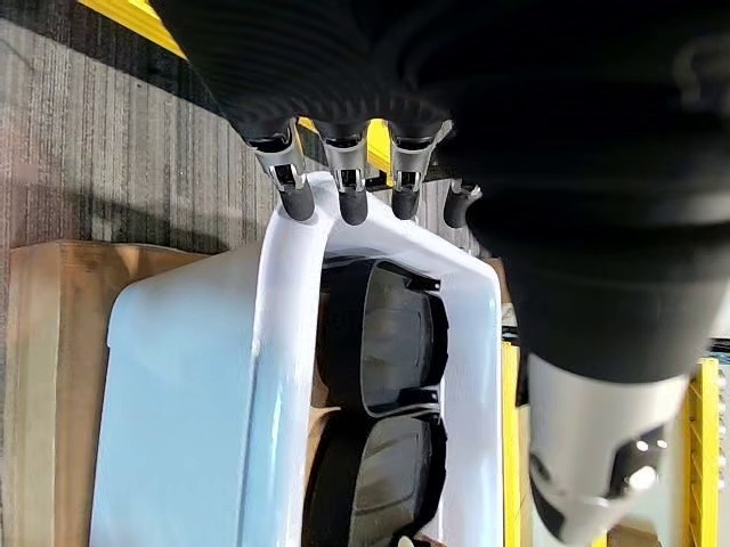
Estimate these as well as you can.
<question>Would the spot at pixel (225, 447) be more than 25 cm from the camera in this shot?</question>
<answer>No.</answer>
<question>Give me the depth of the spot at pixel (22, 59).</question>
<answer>The z-distance from the camera to the spot at pixel (22, 59) is 40.2 cm.</answer>
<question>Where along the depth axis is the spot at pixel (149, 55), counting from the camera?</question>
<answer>The spot at pixel (149, 55) is at a depth of 51.5 cm.</answer>
